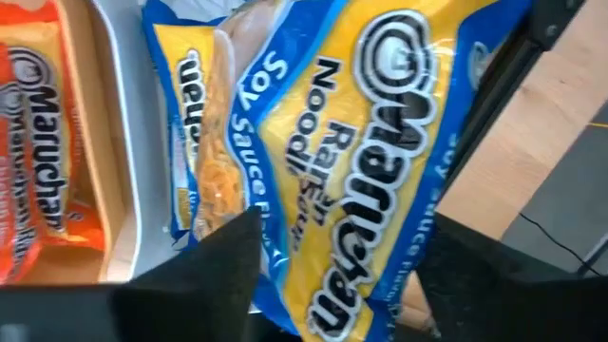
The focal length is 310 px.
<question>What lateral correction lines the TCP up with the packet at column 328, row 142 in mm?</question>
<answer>5 mm to the left</answer>
